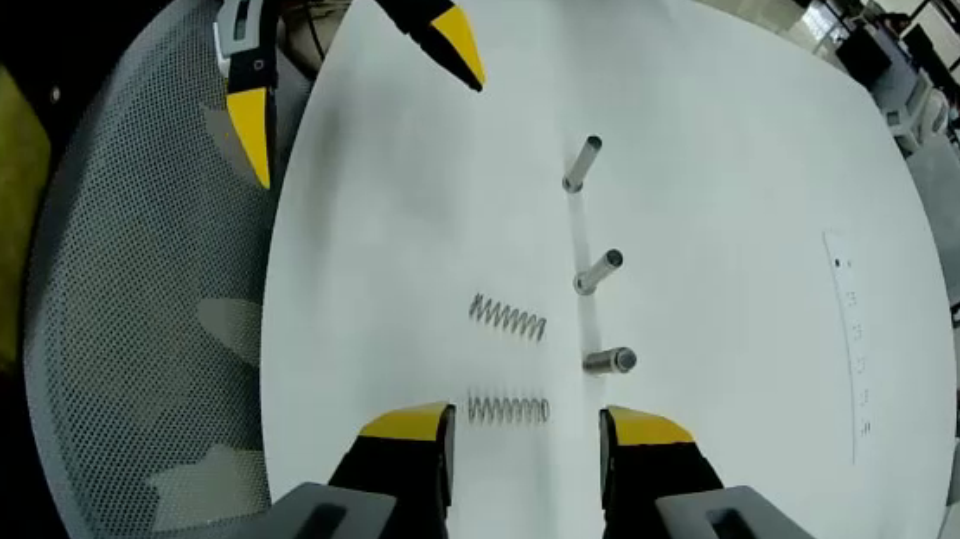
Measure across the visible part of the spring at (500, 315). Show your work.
Physical size ≈ 5.4 cm
Edges: (470, 304), (543, 331)
Apparent size = √((543 − 470)² + (331 − 304)²) = 78 px
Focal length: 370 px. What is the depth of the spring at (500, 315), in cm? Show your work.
Depth = focal length × physical size ÷ apparent size = 370 × 5.4 ÷ 78 = 25.6 cm
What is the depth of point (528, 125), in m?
0.313
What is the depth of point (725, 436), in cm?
23.8
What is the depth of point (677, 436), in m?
0.082
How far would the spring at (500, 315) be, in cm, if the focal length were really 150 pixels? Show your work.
Depth = focal length × physical size ÷ apparent size = 150 × 5.4 ÷ 78 = 10.4 cm
